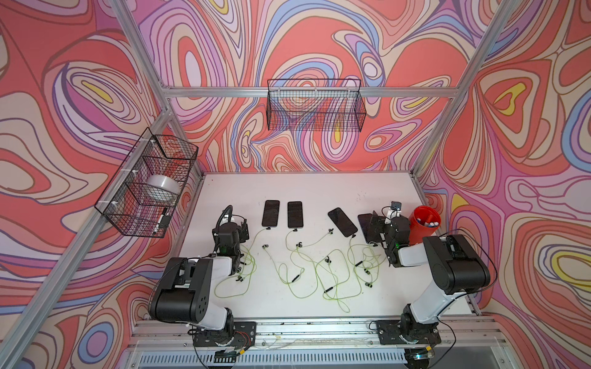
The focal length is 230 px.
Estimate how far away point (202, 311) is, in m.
0.465
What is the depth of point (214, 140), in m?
1.110
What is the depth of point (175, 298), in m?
0.448
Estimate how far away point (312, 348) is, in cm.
73.9
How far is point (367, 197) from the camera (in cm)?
112.4
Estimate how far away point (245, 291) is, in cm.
84.1
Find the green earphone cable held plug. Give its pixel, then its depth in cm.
(370, 285), 84.8 cm
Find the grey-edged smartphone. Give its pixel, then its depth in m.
(294, 208), 1.075 m
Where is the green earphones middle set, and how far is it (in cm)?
(333, 275), 87.8 cm
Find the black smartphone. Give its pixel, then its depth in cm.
(346, 227), 101.6 cm
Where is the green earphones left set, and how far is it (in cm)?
(304, 283), 86.3 cm
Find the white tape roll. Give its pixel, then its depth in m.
(163, 183), 0.751 m
